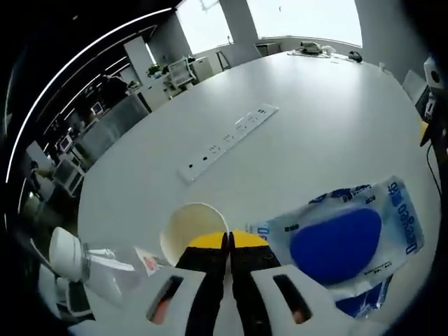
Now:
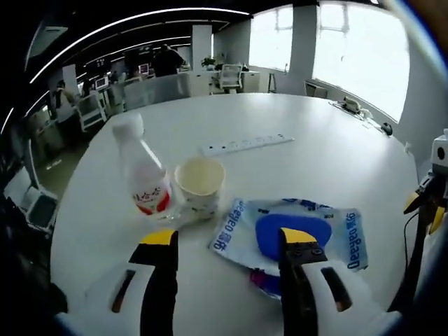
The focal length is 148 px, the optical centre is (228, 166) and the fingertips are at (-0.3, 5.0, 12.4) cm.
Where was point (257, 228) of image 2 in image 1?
[293, 255]
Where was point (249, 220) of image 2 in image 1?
[279, 247]
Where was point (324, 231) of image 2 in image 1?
[373, 222]
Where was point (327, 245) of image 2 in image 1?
[380, 238]
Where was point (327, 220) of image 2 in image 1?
[371, 206]
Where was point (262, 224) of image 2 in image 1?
[298, 245]
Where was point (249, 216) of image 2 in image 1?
[278, 243]
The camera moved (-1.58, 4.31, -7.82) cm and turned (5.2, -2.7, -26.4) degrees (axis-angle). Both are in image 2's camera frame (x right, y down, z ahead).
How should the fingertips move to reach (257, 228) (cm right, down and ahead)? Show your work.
In image 1: (293, 255)
Lens distortion: too large to triangulate
Depth by eye ≈ 19.6 cm
Right of the camera ≈ 4.2 cm
Down from the camera ≈ 8.9 cm
Offset = (right, down, depth) - fingertips = (4.2, 8.9, 19.6) - (-0.3, 5.0, 12.4) = (4.5, 3.9, 7.2) cm
If I closed now, would that point be between the fingertips? no
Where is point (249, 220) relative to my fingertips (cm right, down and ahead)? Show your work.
In image 1: (279, 247)
Lens distortion: too large to triangulate
Depth by eye ≈ 21.3 cm
Right of the camera ≈ 3.2 cm
Down from the camera ≈ 8.1 cm
Offset = (right, down, depth) - fingertips = (3.2, 8.1, 21.3) - (-0.3, 5.0, 12.4) = (3.5, 3.1, 8.9) cm
If I closed now, would that point be between the fingertips? no
